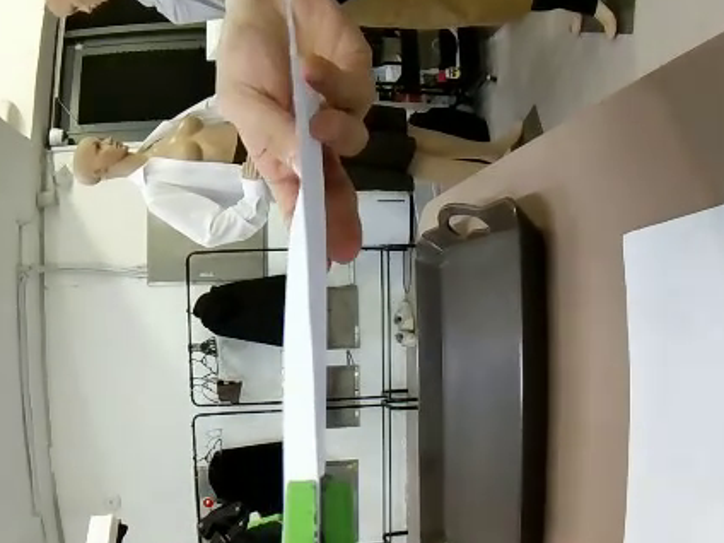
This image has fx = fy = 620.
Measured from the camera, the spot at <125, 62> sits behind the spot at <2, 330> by 1.08 metres.
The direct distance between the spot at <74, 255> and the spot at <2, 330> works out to 0.92 metres.
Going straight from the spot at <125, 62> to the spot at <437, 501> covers 4.91 metres.
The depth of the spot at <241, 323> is 3.99 metres.
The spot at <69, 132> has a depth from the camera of 4.53 metres.
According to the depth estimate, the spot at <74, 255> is 4.33 metres from the camera.
